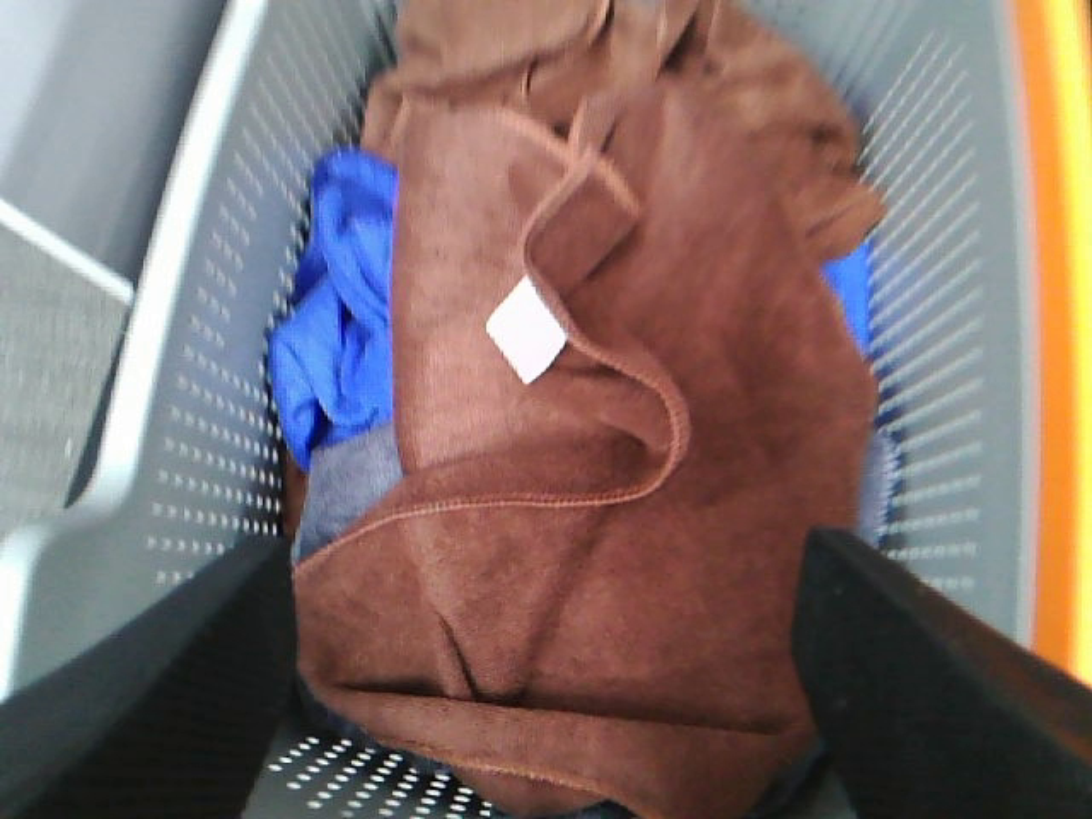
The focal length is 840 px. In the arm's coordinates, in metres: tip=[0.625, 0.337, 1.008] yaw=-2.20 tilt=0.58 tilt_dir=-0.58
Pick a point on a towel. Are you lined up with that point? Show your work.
Towel: pixel (580, 511)
Where the gripper would land: (546, 573)
Offset right in the image ≈ 0.012 m
Offset up in the image ≈ 0.021 m
Image right, in the arm's axes = (cos(yaw), sin(yaw)) = (cos(-2.20), sin(-2.20)) = (-0.589, -0.808)
Image up, in the arm's axes = (-sin(yaw), cos(yaw)) = (0.808, -0.589)
Move = offset right × image right + offset up × image up = 0.012 × (-0.589, -0.808) + 0.021 × (0.808, -0.589) = (0.010, -0.022) m
New position = tip + move = (0.625, 0.337) + (0.010, -0.022) = (0.635, 0.315) m
Distance to move = √(0.010² + (-0.022)²) = 0.024 m
Lined up (within 0.02 m)? 0.024 ≥ 0.02, so no
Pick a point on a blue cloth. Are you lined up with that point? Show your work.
Blue cloth: pixel (342, 326)
Where the gripper would land: (546, 573)
Offset right in the image ≈ -0.087 m
Offset up in the image ≈ 0.100 m
Image right, in the arm's axes = (cos(yaw), sin(yaw)) = (cos(-2.20), sin(-2.20)) = (-0.589, -0.808)
Image up, in the arm's axes = (-sin(yaw), cos(yaw)) = (0.808, -0.589)
Move = offset right × image right + offset up × image up = -0.087 × (-0.589, -0.808) + 0.100 × (0.808, -0.589) = (0.132, 0.011) m
New position = tip + move = (0.625, 0.337) + (0.132, 0.011) = (0.757, 0.348) m
Distance to move = √(0.132² + 0.011²) = 0.132 m
Lined up (within 0.02 m)? 0.132 ≥ 0.02, so no
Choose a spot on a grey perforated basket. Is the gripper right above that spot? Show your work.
Grey perforated basket: pixel (205, 342)
Where the gripper would land: (546, 573)
Offset right in the image ≈ -0.116 m
Offset up in the image ≈ 0.076 m
Image right, in the arm's axes = (cos(yaw), sin(yaw)) = (cos(-2.20), sin(-2.20)) = (-0.589, -0.808)
Image up, in the arm's axes = (-sin(yaw), cos(yaw)) = (0.808, -0.589)
Move = offset right × image right + offset up × image up = -0.116 × (-0.589, -0.808) + 0.076 × (0.808, -0.589) = (0.130, 0.049) m
New position = tip + move = (0.625, 0.337) + (0.130, 0.049) = (0.755, 0.386) m
Distance to move = √(0.130² + 0.049²) = 0.139 m
Lined up (within 0.02 m)? 0.139 ≥ 0.02, so no
